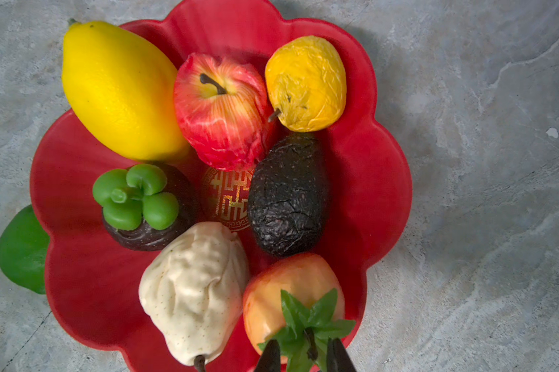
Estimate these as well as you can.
<question>Is the hand placed to the right of the dark mangosteen at <144, 209>?</question>
<answer>Yes.</answer>
<question>Which vertical direction in image space decreases the gripper's distance from the wrinkled yellow-orange fruit at <304, 83>?</question>
<answer>Up.</answer>
<question>With respect to the wrinkled yellow-orange fruit at <304, 83>, does the cream pear at <195, 288> appear down or up in the frame?</question>
<answer>Down.</answer>
<question>Compared with the orange-pink fruit at <291, 285>, is the dark mangosteen at <144, 209> on the right or the left in the picture?</question>
<answer>Left.</answer>
<question>If the orange-pink fruit at <291, 285> had to go to where the cream pear at <195, 288> is, what would the move be in the camera's left/right, up/down and forward/back directions?</question>
<answer>Left: 0.053 meters / down: 0.005 meters / forward: 0.011 meters.</answer>
<question>Based on the photo, which is farther from the gripper's fingertips: the dark crinkled avocado at <287, 198> or the yellow lemon at <118, 88>?</question>
<answer>The yellow lemon.</answer>
